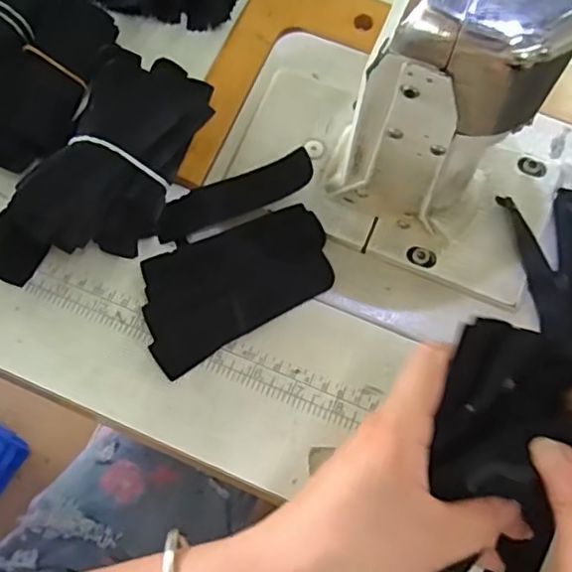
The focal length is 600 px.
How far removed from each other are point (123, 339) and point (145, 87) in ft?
0.485

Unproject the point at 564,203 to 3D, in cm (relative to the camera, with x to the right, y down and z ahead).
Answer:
(17.4, -5.2, 37.6)

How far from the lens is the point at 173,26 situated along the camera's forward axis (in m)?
0.465

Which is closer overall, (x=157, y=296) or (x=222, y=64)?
(x=157, y=296)

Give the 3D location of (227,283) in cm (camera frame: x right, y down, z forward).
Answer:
(-3.5, -0.1, 36.2)

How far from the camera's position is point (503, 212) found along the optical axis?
368 mm

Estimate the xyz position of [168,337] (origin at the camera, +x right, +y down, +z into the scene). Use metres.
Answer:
(-0.068, 0.030, 0.351)

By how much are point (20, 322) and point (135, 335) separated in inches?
2.75

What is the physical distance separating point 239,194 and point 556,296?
0.667 feet

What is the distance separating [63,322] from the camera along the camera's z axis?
1.182 feet

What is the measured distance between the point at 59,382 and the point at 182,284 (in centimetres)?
8.9

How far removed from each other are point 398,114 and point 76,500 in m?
0.382

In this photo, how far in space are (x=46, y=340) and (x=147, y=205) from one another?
0.328ft

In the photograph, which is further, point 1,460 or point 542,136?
point 1,460

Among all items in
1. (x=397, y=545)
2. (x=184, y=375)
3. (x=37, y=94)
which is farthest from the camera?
(x=37, y=94)

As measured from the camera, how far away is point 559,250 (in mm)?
368

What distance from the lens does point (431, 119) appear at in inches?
10.37

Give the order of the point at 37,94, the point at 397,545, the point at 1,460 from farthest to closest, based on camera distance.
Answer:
the point at 1,460
the point at 37,94
the point at 397,545

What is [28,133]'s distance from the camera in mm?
391

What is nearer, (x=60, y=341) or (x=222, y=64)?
(x=60, y=341)

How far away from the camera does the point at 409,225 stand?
0.369 metres

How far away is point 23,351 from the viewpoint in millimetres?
350

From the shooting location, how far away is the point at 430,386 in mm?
271
